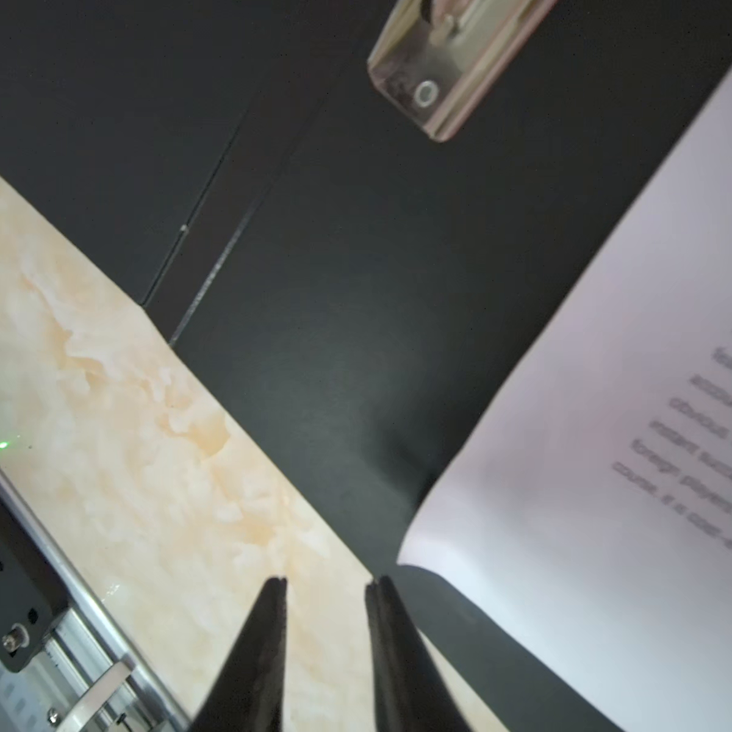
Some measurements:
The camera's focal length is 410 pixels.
### how much further does the gripper need to advance to be level with the metal clip at column 445, row 47
6.3 centimeters.

### In the image seen by the wrist camera, must the arm shift upward or downward to aim at the metal clip at column 445, row 47?
Up.

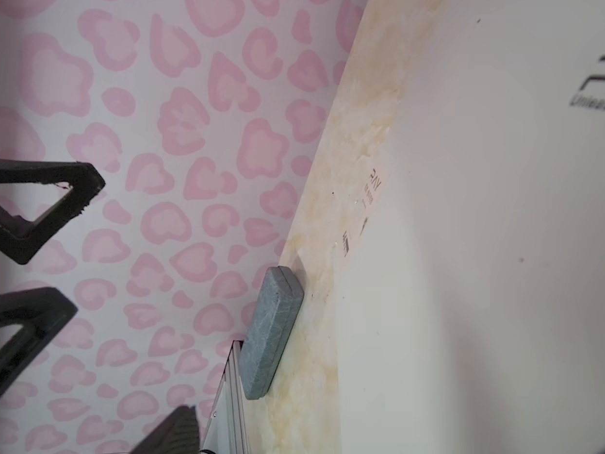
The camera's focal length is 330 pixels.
### how much further does the gripper need to advance to be level with the grey block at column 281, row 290
25.5 centimeters.

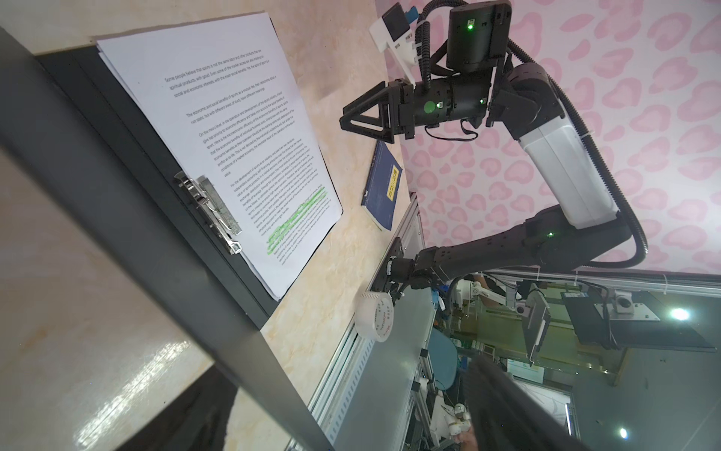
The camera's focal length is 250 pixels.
### how much further does the gripper need to advance to be level with the metal spine clip
19.9 centimeters.

